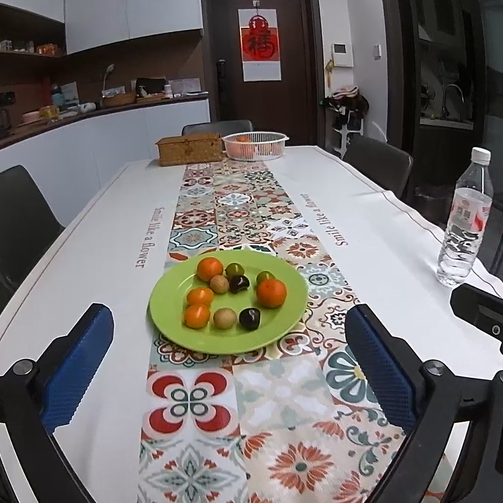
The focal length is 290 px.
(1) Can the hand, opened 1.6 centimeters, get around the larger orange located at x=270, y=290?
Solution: No.
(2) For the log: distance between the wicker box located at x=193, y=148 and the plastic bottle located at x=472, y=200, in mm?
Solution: 978 millimeters.
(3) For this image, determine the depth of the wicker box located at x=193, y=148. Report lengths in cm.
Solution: 112.1 centimeters.
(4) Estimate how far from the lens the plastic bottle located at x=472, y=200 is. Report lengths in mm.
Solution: 312 millimeters.
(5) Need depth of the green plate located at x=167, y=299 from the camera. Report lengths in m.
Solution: 0.404 meters.
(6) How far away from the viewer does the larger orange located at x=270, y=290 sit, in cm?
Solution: 37.6 centimeters.
